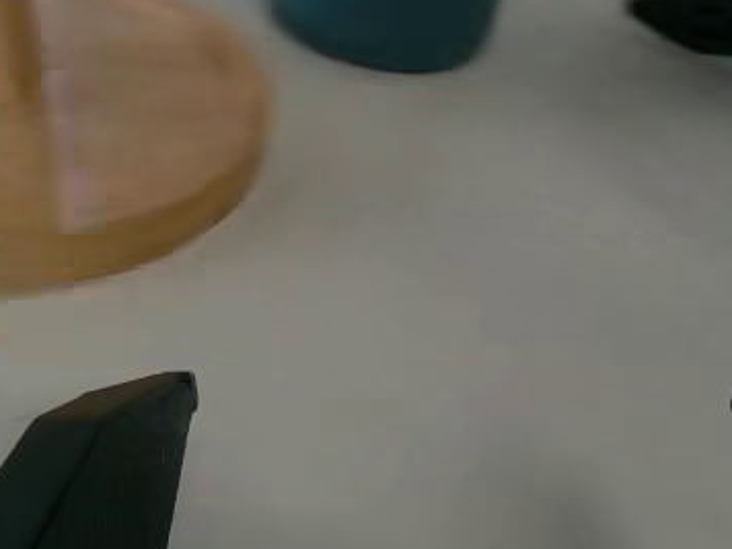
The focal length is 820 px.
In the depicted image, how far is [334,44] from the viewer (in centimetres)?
25.6

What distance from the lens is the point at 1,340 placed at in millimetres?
162

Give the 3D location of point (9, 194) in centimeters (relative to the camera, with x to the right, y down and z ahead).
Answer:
(-7.3, -1.6, 17.0)

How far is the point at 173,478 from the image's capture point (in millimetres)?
95

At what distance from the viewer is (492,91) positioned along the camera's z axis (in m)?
0.260

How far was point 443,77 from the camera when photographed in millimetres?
262

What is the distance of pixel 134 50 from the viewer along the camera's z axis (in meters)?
0.222

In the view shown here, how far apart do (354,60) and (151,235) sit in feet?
0.357

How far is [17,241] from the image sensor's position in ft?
0.530

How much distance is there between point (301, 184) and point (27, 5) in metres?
0.073

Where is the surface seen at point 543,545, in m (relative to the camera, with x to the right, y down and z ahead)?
(0.030, 0.046, 0.133)

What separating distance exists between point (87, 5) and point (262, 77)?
0.186 feet

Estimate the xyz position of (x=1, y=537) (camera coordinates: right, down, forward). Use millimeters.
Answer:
(-29, 21, 63)

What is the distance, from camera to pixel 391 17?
9.70 inches

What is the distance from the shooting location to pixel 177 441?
0.097 meters
